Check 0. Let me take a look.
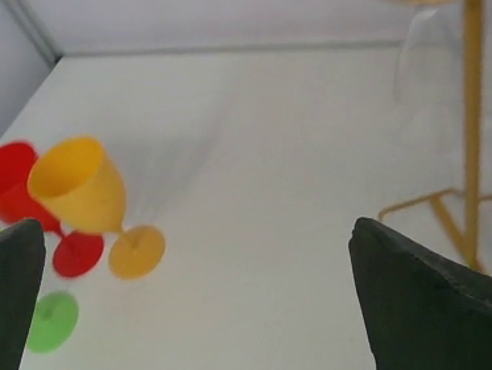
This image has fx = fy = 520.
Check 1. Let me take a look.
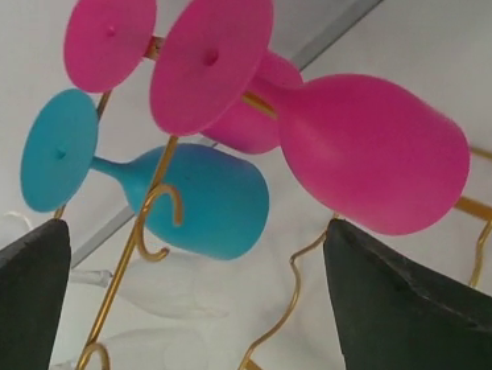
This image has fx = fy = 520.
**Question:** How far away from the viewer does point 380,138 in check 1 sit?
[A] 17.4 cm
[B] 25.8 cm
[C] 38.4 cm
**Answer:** B

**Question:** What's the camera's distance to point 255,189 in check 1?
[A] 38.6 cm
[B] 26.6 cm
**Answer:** A

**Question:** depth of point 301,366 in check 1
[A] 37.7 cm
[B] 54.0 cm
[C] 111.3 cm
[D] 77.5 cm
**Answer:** B

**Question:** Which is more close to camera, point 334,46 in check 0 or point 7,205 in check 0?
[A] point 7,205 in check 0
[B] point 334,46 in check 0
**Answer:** A

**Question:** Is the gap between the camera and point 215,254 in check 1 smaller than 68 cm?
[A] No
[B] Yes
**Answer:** B

